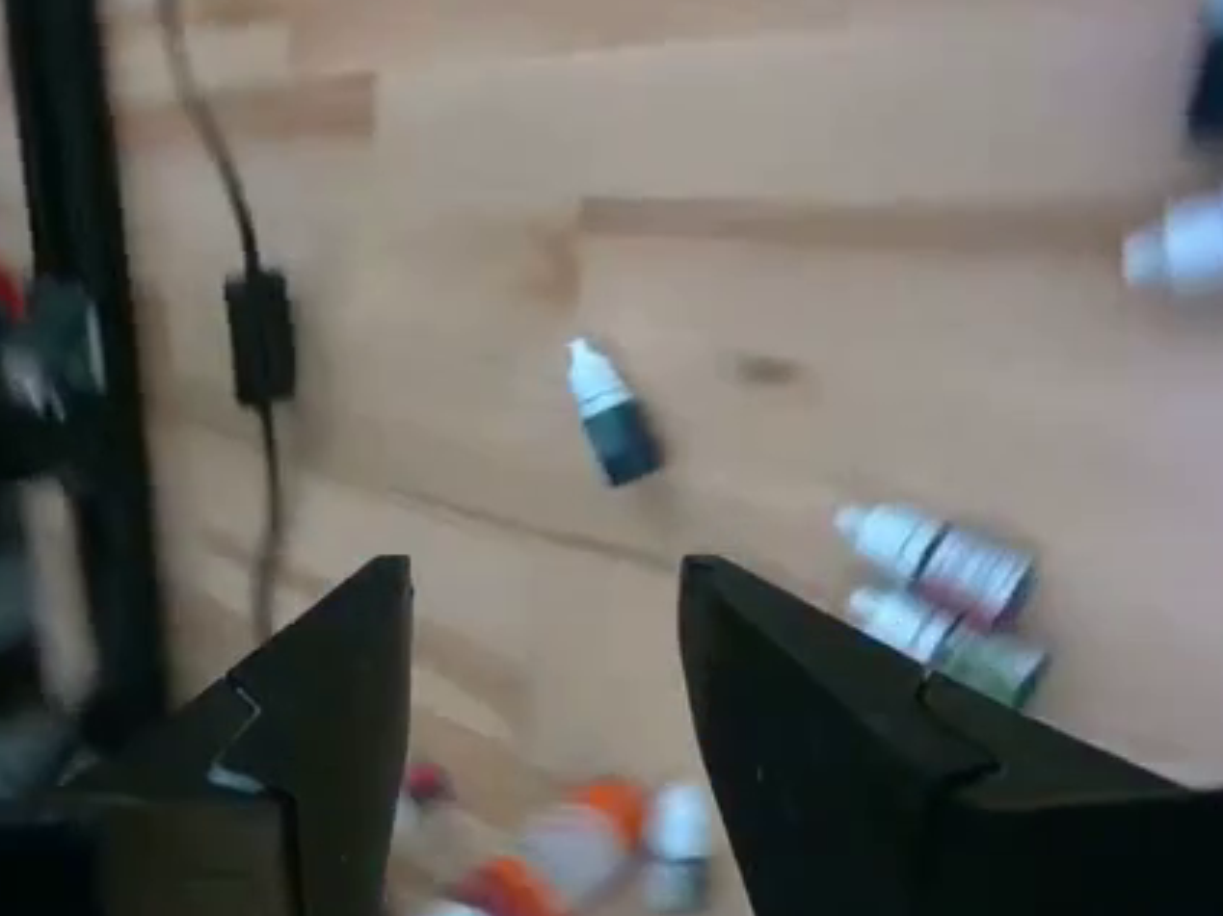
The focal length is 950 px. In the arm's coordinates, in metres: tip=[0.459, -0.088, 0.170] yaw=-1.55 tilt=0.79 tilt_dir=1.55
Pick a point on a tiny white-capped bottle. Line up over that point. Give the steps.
Tiny white-capped bottle: at (964, 570)
Spot straight below the gripper: (1033, 360)
Gap right in the picture ~ -0.002 m
Gap up in the picture ~ -0.052 m
Picture right, in the arm's axes = (cos(yaw), sin(yaw)) = (cos(-1.55), sin(-1.55)) = (0.021, -1.000)
Picture up, in the arm's axes = (-sin(yaw), cos(yaw)) = (1.000, 0.021)
Move = gap right * picture right + gap up * picture up = -0.002 * (0.021, -1.000) + (-0.052) * (1.000, 0.021) = (-0.052, 0.001) m
Goal = tip + move = (0.459, -0.088) + (-0.052, 0.001) = (0.407, -0.087) m
Distance to move = sqrt((-0.052)**2 + 0.001**2) = 0.052 m
Lined up before moving (within 0.02 m)? 0.052 >= 0.02, so no
